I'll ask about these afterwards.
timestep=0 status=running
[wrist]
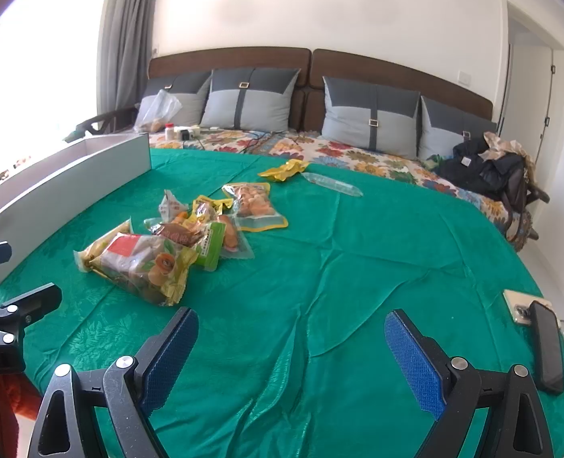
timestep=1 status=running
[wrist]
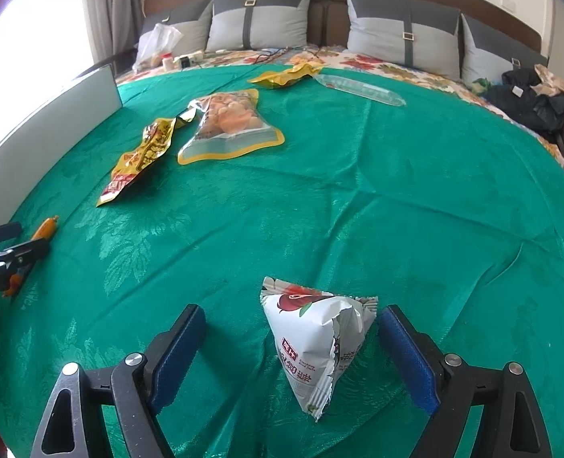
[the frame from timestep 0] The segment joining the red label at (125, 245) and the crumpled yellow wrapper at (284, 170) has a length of 0.382 m.
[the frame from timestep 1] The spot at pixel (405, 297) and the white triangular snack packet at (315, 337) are 0.069 m apart.
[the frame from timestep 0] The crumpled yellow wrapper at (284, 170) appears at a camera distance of 0.538 m.
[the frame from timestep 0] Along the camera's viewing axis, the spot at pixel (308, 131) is 1.384 m out.
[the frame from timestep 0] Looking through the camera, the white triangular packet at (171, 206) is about 0.358 m away.
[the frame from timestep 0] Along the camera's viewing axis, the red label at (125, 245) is 0.234 m out.
